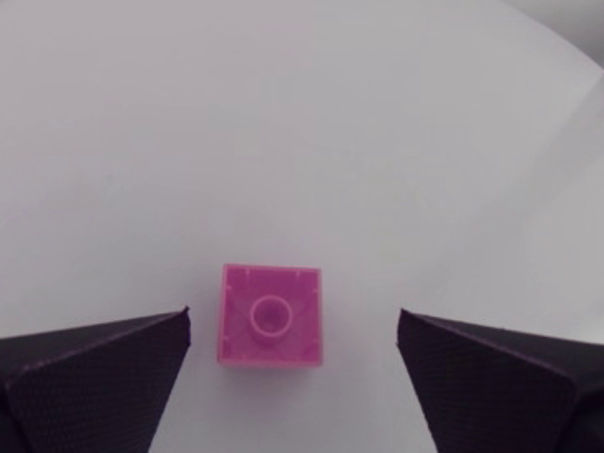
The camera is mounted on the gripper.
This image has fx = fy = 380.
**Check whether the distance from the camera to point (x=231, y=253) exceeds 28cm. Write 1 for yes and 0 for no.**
0

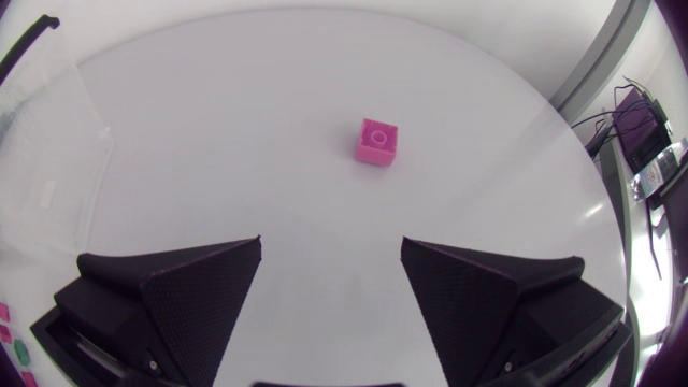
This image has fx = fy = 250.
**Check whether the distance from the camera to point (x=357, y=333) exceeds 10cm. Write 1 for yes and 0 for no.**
1

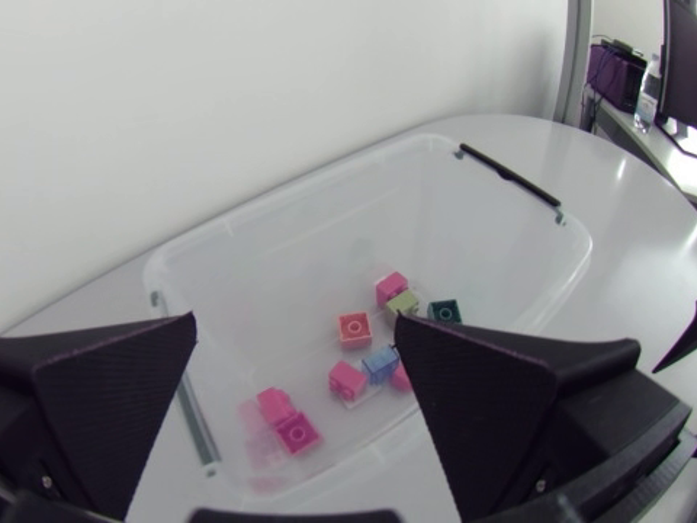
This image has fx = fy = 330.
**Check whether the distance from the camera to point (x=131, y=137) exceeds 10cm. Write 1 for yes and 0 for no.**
1

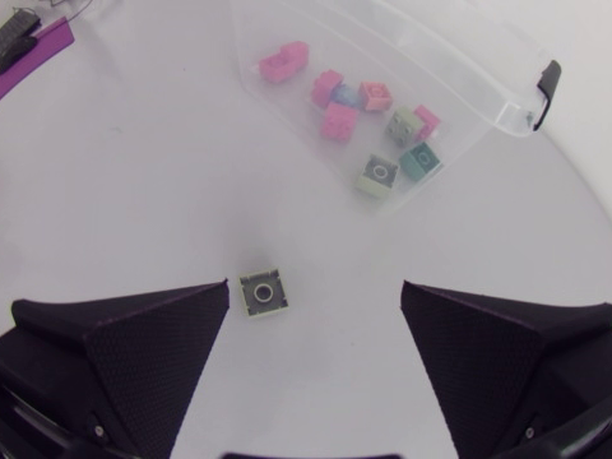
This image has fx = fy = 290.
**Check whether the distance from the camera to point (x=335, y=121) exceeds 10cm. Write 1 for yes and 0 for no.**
1

